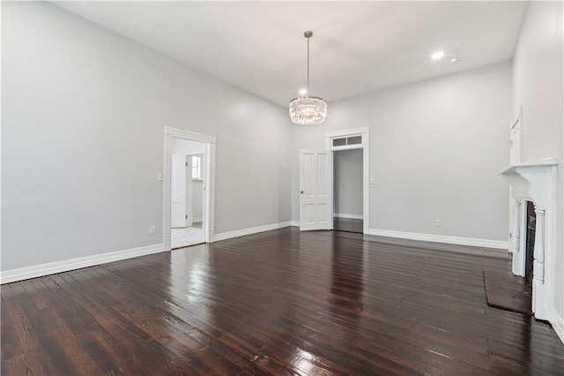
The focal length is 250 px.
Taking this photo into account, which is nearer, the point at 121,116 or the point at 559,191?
the point at 559,191

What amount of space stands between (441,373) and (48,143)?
14.7 ft

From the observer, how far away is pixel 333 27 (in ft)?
11.4

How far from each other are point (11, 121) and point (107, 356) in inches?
116

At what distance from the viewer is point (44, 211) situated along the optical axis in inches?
121

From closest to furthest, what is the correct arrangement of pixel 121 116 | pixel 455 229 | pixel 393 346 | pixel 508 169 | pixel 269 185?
1. pixel 393 346
2. pixel 508 169
3. pixel 121 116
4. pixel 455 229
5. pixel 269 185

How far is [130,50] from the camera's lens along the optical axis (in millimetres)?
3873

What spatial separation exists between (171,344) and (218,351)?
14.0 inches

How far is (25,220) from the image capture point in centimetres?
295

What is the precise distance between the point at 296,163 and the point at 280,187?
880mm

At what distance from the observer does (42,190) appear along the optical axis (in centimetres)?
307

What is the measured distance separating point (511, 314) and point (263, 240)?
12.6 ft

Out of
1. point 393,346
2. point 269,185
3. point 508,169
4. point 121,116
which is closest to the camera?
point 393,346

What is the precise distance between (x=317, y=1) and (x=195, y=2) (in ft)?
4.87

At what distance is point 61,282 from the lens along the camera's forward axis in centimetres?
288

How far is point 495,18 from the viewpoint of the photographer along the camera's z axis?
331 centimetres

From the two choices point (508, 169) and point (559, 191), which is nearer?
point (559, 191)

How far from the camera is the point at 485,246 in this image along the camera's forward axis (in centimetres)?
457

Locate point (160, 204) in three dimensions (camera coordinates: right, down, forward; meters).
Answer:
(-2.05, 0.28, 4.24)

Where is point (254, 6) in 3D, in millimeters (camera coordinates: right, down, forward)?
(-343, -2239, 3104)

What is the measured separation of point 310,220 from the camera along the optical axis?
638 centimetres

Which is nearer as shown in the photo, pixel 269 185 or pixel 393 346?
pixel 393 346

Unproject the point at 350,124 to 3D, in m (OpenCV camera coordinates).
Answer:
(1.68, -1.58, 6.19)
